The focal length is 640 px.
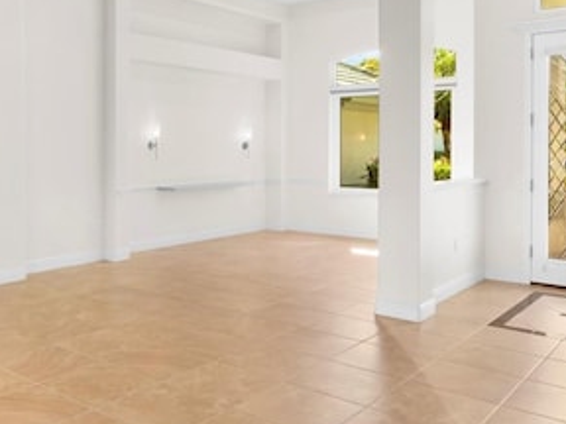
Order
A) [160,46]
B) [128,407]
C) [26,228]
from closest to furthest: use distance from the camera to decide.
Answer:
[128,407] < [26,228] < [160,46]

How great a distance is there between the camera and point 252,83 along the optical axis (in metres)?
10.1

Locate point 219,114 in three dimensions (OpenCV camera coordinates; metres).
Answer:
(-0.97, -1.45, 9.43)

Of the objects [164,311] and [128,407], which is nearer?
[128,407]

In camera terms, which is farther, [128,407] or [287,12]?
[287,12]

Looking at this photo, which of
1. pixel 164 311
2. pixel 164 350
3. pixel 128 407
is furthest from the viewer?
pixel 164 311

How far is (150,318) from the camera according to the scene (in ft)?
16.1

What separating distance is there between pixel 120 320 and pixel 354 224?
5559mm

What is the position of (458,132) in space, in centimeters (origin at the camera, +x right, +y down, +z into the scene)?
(218, -105, 878)

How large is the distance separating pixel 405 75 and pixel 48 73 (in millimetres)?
3669

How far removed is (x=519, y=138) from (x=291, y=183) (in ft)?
13.9

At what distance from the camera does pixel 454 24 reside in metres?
8.74

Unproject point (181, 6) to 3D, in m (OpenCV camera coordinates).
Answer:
(-1.40, -2.84, 8.57)

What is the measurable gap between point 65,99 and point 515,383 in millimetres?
5001

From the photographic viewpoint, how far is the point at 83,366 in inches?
148

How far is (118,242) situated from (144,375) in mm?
3797

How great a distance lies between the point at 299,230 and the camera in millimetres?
10407

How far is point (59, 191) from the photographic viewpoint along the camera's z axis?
6.66 meters

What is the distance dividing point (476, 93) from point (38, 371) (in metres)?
5.22

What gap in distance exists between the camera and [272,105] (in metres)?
10.3

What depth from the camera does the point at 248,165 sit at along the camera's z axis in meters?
10.1

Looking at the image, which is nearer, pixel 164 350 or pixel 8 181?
pixel 164 350

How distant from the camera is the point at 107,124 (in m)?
7.11
